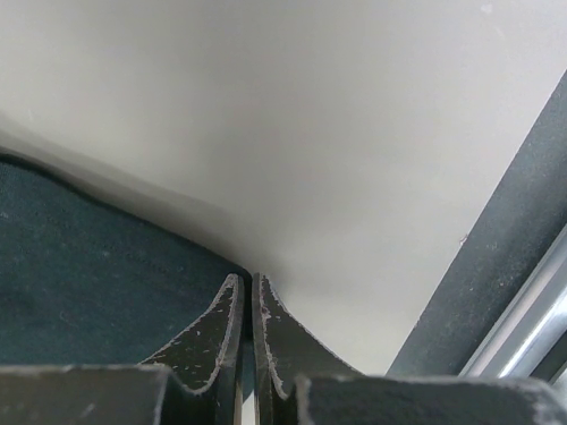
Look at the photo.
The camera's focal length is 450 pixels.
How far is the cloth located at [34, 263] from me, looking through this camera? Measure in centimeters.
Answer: 15.4 centimeters.
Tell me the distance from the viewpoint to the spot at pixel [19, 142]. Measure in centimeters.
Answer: 14.2 centimeters.
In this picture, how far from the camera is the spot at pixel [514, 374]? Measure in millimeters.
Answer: 173 millimeters.
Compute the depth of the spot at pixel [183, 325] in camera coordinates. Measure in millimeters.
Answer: 162 millimeters.
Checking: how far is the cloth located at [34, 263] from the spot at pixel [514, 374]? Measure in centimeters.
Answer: 18.4 centimeters.
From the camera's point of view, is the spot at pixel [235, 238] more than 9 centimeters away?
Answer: Yes.
